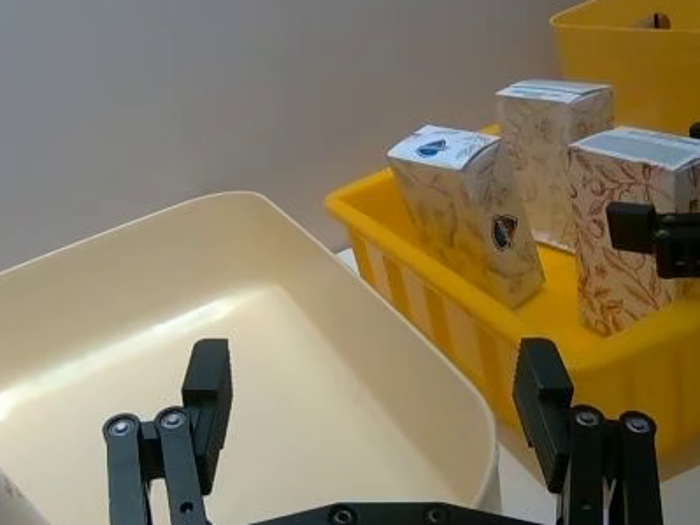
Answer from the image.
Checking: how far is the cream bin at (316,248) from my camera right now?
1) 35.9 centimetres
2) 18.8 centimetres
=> 1
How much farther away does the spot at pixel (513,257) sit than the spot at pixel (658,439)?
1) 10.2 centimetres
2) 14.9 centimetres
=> 1
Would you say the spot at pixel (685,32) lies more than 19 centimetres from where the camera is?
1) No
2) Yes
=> 2
